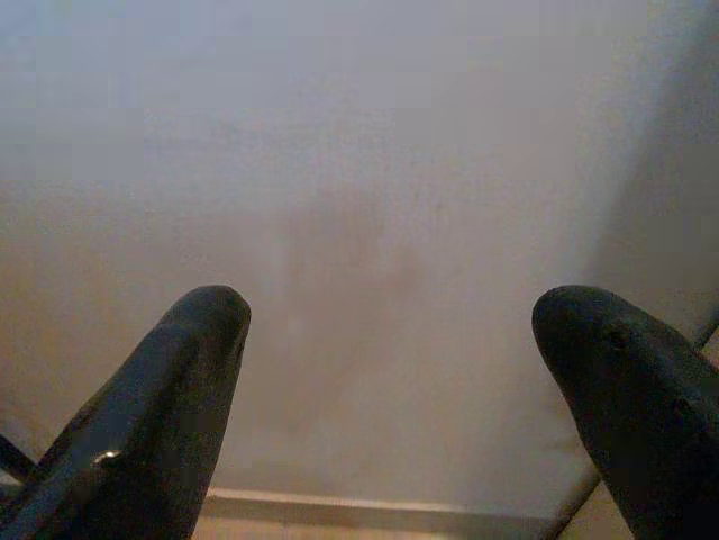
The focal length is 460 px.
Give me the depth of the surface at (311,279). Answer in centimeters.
41 centimeters
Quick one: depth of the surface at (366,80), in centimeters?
28 centimeters
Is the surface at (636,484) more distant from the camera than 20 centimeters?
No
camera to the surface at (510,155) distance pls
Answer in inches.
12 inches
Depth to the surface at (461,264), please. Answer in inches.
15 inches
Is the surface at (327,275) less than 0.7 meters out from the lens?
Yes
